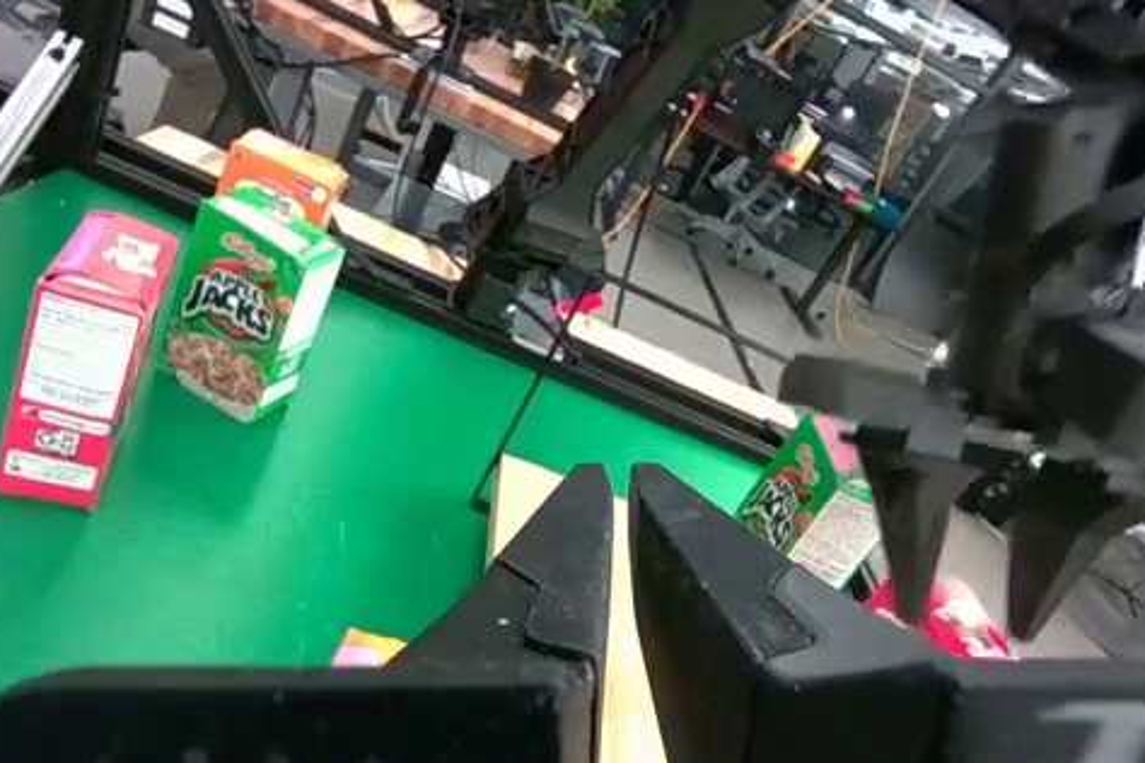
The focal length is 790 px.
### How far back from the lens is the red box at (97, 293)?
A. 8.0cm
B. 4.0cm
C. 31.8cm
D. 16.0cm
C. 31.8cm

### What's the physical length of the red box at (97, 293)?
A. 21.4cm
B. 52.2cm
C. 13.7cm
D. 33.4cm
C. 13.7cm

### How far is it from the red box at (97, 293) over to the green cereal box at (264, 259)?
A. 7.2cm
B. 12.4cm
B. 12.4cm

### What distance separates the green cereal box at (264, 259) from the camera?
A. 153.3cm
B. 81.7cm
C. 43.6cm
C. 43.6cm

